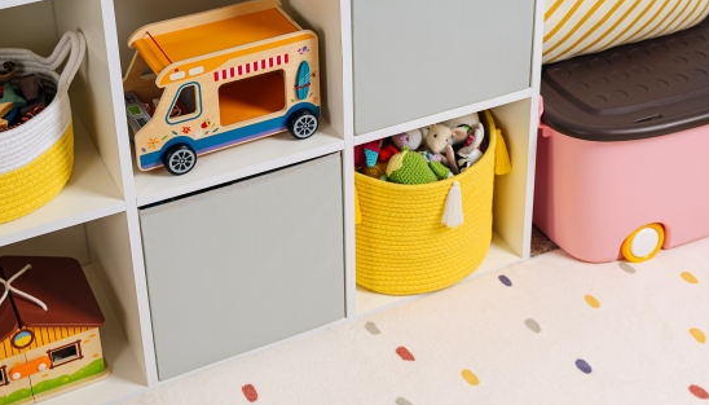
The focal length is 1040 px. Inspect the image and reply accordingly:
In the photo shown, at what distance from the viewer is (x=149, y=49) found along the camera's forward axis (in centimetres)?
150

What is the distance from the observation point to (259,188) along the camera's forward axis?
1548 millimetres

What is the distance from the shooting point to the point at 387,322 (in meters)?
1.78

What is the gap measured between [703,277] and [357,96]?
747mm

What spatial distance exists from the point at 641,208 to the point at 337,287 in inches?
22.2

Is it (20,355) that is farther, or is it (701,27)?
(701,27)

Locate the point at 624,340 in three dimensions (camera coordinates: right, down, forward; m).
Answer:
(0.45, 0.23, 1.72)

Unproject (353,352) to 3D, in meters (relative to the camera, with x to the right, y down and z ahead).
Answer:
(0.00, 0.25, 1.72)

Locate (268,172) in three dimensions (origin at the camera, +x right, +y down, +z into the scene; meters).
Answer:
(-0.13, -0.05, 1.57)

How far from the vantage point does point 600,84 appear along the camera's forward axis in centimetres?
183

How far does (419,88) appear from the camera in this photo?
1613mm

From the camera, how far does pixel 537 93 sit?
1.74 m

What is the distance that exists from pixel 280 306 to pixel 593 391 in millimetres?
515

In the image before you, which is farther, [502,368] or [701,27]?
[701,27]

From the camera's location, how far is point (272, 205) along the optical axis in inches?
62.0

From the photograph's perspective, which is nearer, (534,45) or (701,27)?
(534,45)

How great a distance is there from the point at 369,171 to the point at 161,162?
0.38 m

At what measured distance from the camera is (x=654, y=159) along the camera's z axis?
1.79 m

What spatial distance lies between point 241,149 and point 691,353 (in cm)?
80

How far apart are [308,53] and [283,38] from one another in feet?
0.17

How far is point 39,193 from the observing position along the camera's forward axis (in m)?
1.43
